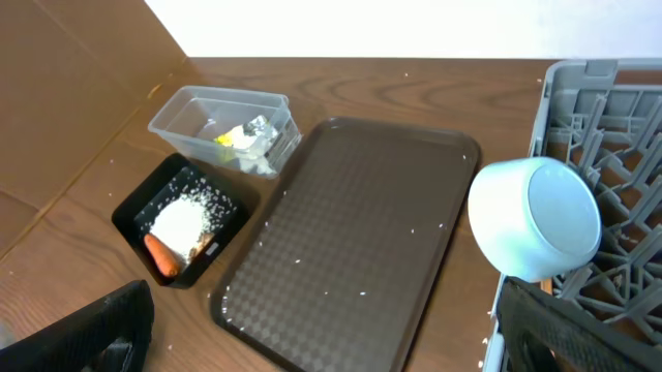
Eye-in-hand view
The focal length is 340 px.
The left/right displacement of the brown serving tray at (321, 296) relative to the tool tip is 11 mm left.
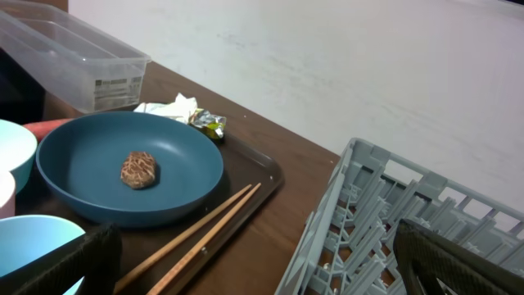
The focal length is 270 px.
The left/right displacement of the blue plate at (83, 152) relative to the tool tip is 228 mm left.
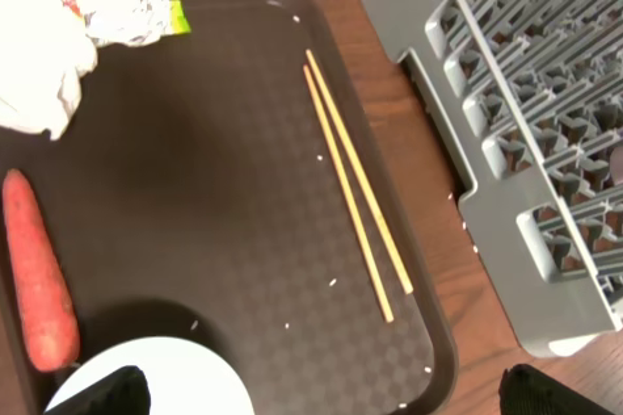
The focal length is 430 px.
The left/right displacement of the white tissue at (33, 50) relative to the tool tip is 206 mm left.
